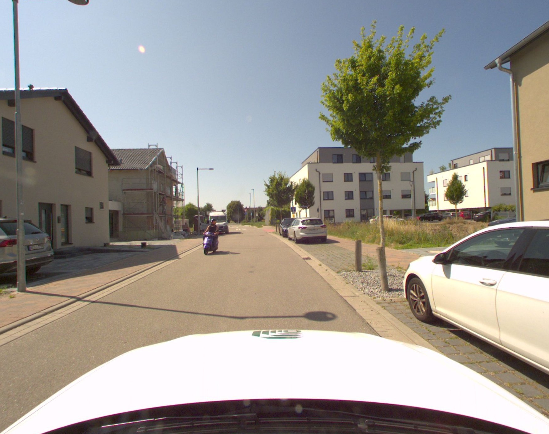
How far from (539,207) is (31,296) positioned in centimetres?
1318

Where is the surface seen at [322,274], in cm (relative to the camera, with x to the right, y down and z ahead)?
(131, 154, 821)

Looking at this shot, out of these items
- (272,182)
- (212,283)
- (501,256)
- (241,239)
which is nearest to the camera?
(501,256)

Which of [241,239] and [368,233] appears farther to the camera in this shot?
[241,239]

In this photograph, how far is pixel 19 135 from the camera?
21.3 ft

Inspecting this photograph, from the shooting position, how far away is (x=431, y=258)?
362 centimetres

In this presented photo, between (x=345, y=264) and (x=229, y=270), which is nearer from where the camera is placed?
(x=229, y=270)

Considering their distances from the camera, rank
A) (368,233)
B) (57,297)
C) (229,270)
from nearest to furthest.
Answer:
(57,297) < (229,270) < (368,233)

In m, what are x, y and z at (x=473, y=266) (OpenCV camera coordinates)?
(2.12, 0.52, 3.22)

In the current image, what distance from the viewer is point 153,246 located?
17429 millimetres

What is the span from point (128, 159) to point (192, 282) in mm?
23986

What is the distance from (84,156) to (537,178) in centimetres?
1994

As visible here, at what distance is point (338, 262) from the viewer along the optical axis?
32.5 feet

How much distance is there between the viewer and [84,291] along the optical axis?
20.6 feet

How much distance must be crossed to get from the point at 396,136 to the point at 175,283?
6.13 meters

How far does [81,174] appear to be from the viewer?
647 inches

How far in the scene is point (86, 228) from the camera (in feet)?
54.1

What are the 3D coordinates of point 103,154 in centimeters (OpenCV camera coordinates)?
(-1040, -378, 1834)

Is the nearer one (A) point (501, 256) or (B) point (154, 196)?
(A) point (501, 256)

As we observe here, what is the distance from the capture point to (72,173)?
603 inches

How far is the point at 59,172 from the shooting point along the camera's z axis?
14.4 metres

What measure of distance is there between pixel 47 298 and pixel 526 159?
43.0 ft

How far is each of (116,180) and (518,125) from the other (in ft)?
87.7
